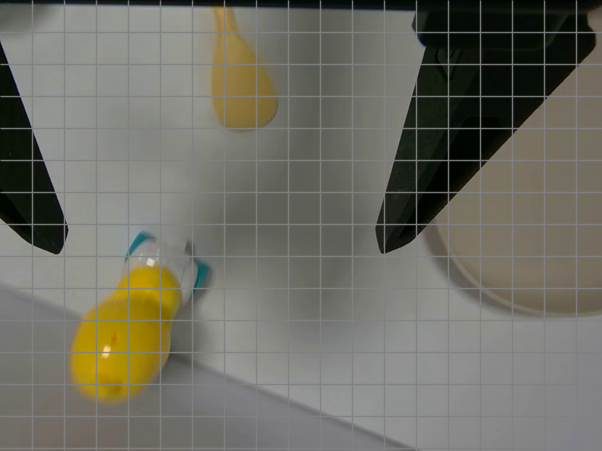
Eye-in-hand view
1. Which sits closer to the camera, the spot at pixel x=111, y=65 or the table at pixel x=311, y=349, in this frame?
The spot at pixel x=111, y=65 is nearer the lens.
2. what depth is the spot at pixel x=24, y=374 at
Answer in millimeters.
The spot at pixel x=24, y=374 sits about 243 mm away.
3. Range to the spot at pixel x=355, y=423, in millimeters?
Depth: 370 mm.
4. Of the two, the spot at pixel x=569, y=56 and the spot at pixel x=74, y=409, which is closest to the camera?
The spot at pixel x=569, y=56 is the nearer one.
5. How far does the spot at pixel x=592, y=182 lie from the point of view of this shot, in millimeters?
The spot at pixel x=592, y=182 sits about 308 mm away.
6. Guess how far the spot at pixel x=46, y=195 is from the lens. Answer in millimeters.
I'd estimate 108 mm.
